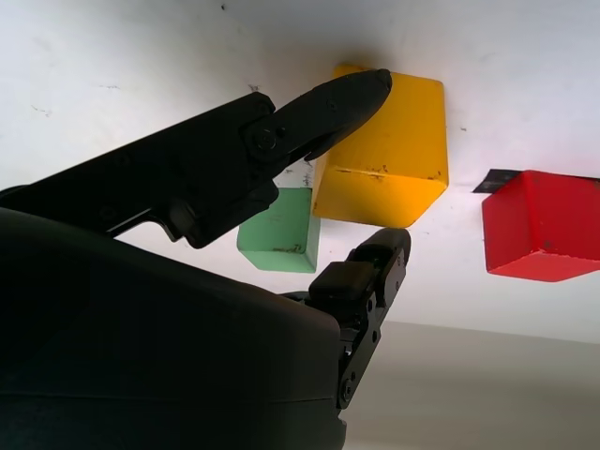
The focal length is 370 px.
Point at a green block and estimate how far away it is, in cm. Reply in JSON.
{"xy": [277, 239], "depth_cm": 24.5}
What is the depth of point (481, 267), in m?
0.374
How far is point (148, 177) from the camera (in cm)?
7.8
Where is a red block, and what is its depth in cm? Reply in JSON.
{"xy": [542, 217], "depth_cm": 19.3}
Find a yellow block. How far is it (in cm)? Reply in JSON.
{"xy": [382, 177], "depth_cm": 13.8}
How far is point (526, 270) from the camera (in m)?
0.213
